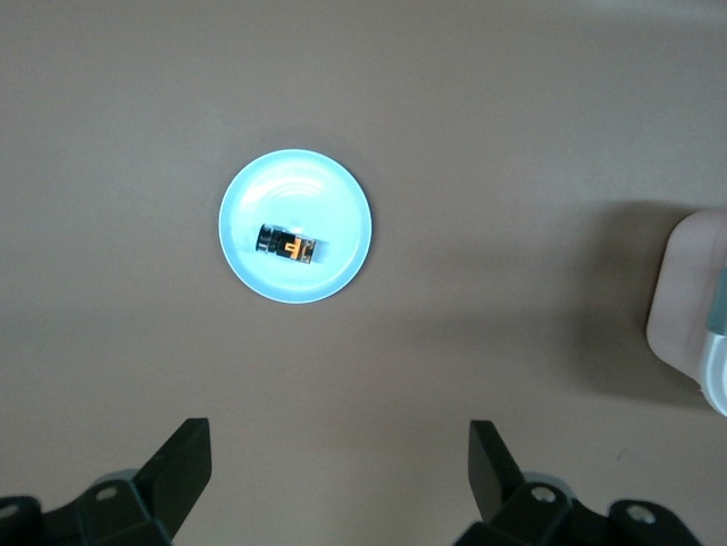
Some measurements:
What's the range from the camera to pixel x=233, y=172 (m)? About 0.543 m.
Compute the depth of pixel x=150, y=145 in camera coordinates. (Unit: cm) About 53.7 cm.
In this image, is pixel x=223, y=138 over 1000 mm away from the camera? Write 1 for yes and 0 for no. 0
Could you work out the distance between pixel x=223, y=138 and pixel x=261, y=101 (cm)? About 6.5 cm.
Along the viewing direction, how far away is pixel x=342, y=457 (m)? About 0.598 m.
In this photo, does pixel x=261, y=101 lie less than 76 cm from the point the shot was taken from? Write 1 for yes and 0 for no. 1
